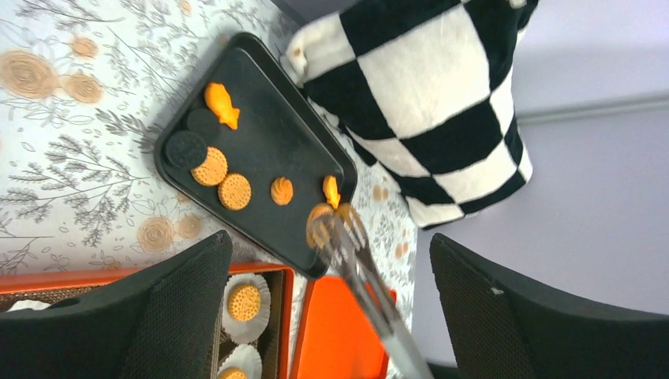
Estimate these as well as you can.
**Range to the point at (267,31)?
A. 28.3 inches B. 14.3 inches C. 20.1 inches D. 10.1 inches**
C. 20.1 inches

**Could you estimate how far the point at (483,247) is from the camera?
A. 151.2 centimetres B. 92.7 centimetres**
B. 92.7 centimetres

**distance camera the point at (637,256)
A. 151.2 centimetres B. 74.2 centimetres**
B. 74.2 centimetres

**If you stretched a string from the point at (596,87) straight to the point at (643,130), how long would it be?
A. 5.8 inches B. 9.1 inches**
A. 5.8 inches

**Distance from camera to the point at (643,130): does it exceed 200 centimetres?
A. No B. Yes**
A. No

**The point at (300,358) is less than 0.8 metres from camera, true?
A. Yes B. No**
A. Yes

